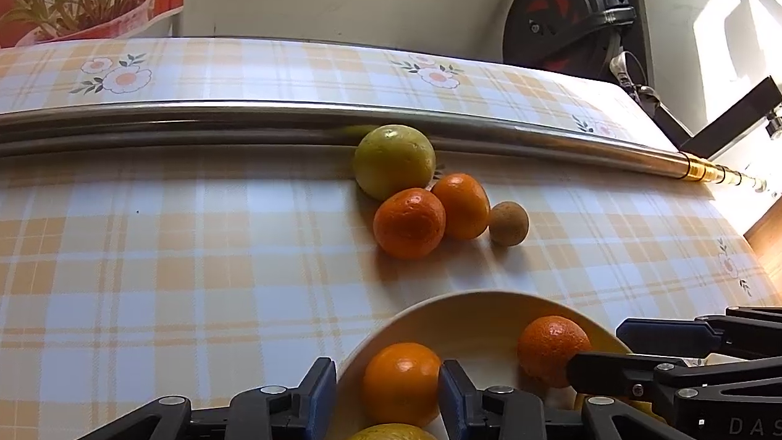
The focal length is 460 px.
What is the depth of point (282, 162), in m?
0.270
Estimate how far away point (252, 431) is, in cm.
8.2
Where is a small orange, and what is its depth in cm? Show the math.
Position in the image: (461, 195)
Endpoints: (452, 173), (474, 238)
Size in pixels = √((474 − 452)² + (238 − 173)²) = 69 px
Actual size ≈ 3.8 cm
Distance = focal length × actual size ÷ size in pixels = 460 × 3.8 ÷ 69 = 25.3 cm
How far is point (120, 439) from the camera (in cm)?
7.6
